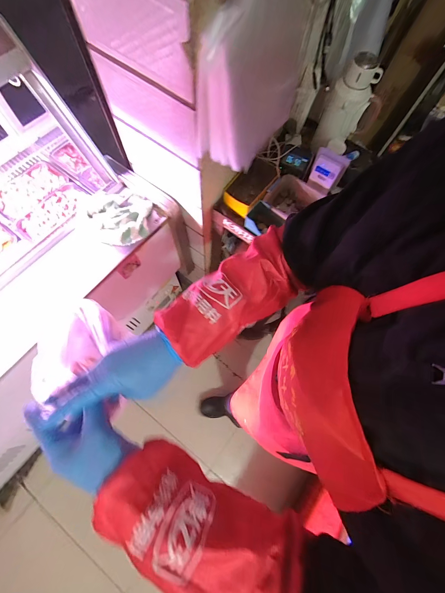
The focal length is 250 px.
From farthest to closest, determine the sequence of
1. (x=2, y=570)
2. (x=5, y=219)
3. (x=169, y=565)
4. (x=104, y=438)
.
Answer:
(x=2, y=570), (x=5, y=219), (x=104, y=438), (x=169, y=565)

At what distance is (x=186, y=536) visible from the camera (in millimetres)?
246

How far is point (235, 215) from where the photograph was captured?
0.749 metres

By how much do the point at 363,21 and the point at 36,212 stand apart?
1357 mm

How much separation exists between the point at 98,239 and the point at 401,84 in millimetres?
1372

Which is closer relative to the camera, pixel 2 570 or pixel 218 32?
pixel 218 32

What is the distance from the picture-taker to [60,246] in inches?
29.50

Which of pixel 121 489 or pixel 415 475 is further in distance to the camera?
pixel 121 489

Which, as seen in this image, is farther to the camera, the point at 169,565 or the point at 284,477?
the point at 284,477

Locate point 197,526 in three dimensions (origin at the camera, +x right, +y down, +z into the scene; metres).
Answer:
(-0.025, 0.231, 0.256)

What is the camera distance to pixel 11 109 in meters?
1.043

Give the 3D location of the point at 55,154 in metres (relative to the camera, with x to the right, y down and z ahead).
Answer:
(-0.745, -0.634, 1.138)

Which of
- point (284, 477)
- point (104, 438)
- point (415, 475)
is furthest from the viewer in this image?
point (284, 477)

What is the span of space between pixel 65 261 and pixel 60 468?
0.634m

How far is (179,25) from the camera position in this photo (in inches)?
14.30

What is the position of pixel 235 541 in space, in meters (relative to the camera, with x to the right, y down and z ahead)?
(0.013, 0.248, 0.257)

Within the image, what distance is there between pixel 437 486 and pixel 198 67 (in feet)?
1.888

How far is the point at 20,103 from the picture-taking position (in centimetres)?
104.2

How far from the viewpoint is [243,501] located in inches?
12.41

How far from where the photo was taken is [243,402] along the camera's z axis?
2.539 ft

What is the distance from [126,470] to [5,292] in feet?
2.383

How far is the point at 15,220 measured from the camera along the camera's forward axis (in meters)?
1.067

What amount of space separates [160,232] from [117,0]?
0.520 meters
